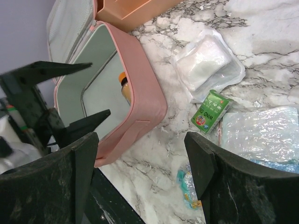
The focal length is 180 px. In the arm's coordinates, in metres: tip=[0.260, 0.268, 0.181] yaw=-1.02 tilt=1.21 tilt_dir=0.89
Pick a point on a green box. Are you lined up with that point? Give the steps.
Green box: at (210, 112)
Where the gripper would land if lowered vertically: (218, 141)
Error right in the picture ≈ 0.000 m
Error up in the picture ≈ 0.041 m
Picture right, in the arm's axes = (cos(yaw), sin(yaw)) = (cos(-1.02), sin(-1.02)) = (0.523, -0.852)
Picture up, in the arm's axes = (-sin(yaw), cos(yaw)) = (0.852, 0.523)
Move = error right × picture right + error up × picture up = 0.000 × (0.523, -0.852) + 0.041 × (0.852, 0.523) = (0.035, 0.021) m
Goal = tip + move = (0.260, 0.268) + (0.035, 0.021) = (0.295, 0.289) m
Length of the move = √(0.035² + 0.021²) = 0.041 m
Lined up (within 0.02 m)? 0.041 ≥ 0.02, so no
